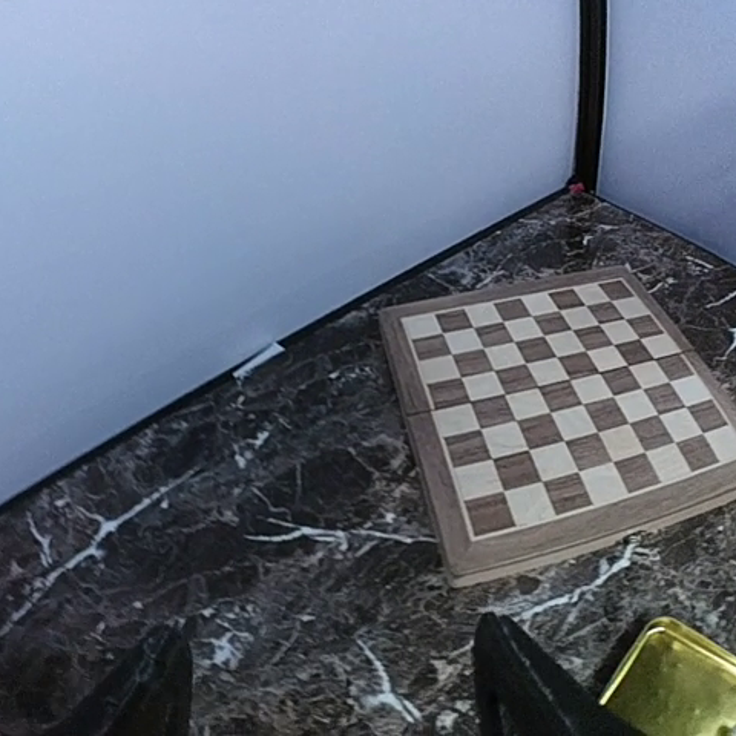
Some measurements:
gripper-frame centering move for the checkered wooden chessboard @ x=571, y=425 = right 19.5 cm, down 11.1 cm
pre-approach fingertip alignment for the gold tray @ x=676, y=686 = right 23.1 cm, down 20.4 cm
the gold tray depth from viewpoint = 24.8 cm
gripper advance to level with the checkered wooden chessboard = 27.5 cm
